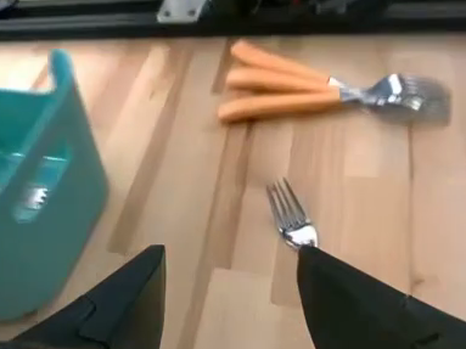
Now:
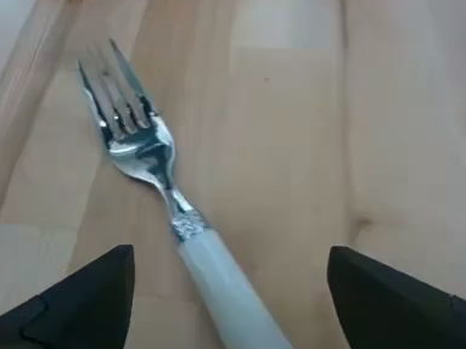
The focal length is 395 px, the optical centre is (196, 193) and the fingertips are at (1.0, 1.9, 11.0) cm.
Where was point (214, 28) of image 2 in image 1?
[333, 163]
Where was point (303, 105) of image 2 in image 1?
[386, 214]
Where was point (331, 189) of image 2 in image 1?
[401, 262]
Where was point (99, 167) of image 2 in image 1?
[278, 242]
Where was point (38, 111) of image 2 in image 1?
[241, 210]
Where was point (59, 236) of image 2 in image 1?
[263, 280]
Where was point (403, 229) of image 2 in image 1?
[441, 286]
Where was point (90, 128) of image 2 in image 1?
[272, 221]
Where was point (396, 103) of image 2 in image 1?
[440, 214]
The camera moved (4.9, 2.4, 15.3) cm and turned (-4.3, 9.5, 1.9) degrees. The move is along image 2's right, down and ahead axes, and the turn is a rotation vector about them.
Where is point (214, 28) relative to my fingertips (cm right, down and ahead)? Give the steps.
Same point in image 1: (333, 163)
Lens distortion: small
With the camera's turn undone = (333, 163) rotated by (4.3, -9.5, -1.9) degrees = (262, 131)
Disparity in y = 131 - 28 = 103 px
Pixels from centre = 131 - 193 = -62 px
Depth = (focal length * move down - pixels from centre * move ahead) / disparity = (395 * 2.4 - (-62) * 15.3) / 103 = (948 - (-948.6)) / 103 = 1896.6 / 103 = 18.4 cm
Right of the camera = (x - centre x) * depth / focal length = (214 - 196) * 18.4 / 395 = 0.8 cm
Down from the camera = (y - centre y) * depth / focal length = (28 - 193) * 18.4 / 395 = -7.7 cm
From the fingertips = (right, down, depth) - fingertips = (0.8, -7.7, 18.4) - (1.0, 1.9, 11.0) = (-0.2, -9.6, 7.4) cm
Between the fingers? no
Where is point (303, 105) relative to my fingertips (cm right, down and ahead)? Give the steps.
Same point in image 1: (386, 214)
Lens distortion: small
With the camera's turn undone = (386, 214) rotated by (4.3, -9.5, -1.9) degrees = (311, 179)
Disparity in y = 179 - 105 = 74 px
Pixels from centre = 179 - 193 = -14 px
Depth = (focal length * move down - pixels from centre * move ahead) / disparity = (395 * 2.4 - (-14) * 15.3) / 74 = (948 - (-214.2)) / 74 = 1162.2 / 74 = 15.7 cm
Right of the camera = (x - centre x) * depth / focal length = (303 - 196) * 15.7 / 395 = 4.3 cm
Down from the camera = (y - centre y) * depth / focal length = (105 - 193) * 15.7 / 395 = -3.5 cm
From the fingertips = (right, down, depth) - fingertips = (4.3, -3.5, 15.7) - (1.0, 1.9, 11.0) = (3.3, -5.4, 4.7) cm
Between the fingers? no
